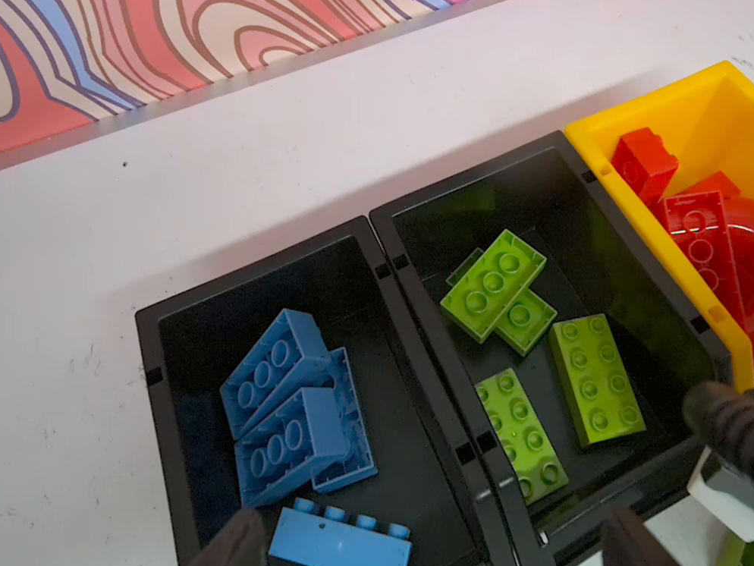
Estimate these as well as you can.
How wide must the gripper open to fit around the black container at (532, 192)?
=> 11.9 cm
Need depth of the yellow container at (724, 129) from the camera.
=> 32.5 cm
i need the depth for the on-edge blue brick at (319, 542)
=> 23.6 cm
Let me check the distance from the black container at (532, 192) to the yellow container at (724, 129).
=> 13.2 cm
